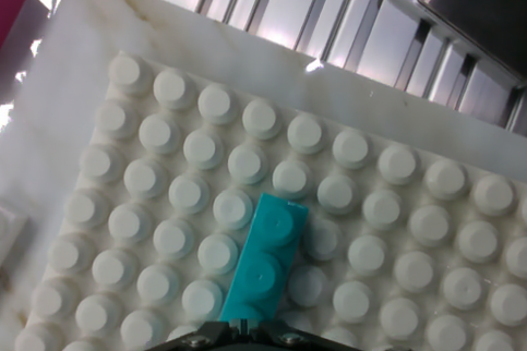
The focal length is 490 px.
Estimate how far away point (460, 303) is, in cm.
32.2
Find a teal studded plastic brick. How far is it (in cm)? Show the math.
Pixel: (270, 246)
Edges: (241, 256), (288, 271)
Size in the image = √((288 − 241)² + (271 − 256)²) = 49 px
Real size ≈ 3.1 cm
Depth = focal length × real size ÷ size in the image = 490 × 3.1 ÷ 49 = 31.0 cm
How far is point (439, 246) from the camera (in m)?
0.33
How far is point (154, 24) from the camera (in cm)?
37.4
